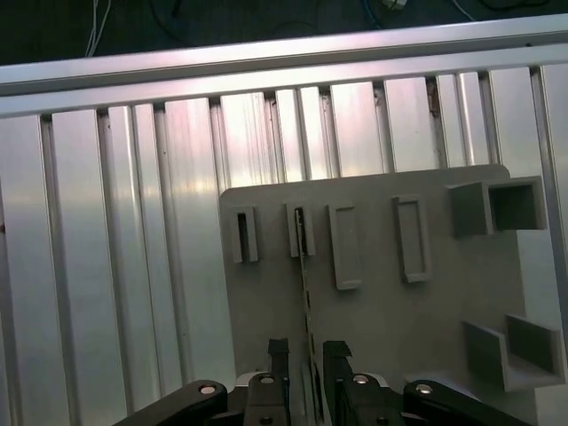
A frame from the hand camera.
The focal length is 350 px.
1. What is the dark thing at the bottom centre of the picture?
A black robot gripper
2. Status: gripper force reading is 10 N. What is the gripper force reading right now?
The gripper force reading is 10 N.
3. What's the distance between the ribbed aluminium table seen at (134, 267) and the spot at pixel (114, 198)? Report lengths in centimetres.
5.1 centimetres.
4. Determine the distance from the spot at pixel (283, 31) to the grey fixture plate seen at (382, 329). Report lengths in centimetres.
106.5 centimetres.
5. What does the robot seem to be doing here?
It seems to be lining up a thin strip held in its gripper with a slot on the grey plate.
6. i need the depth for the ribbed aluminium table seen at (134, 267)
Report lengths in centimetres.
24.6 centimetres.
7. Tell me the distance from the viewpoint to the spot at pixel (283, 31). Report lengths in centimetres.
108.0 centimetres.
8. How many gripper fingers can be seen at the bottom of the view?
Two fingers
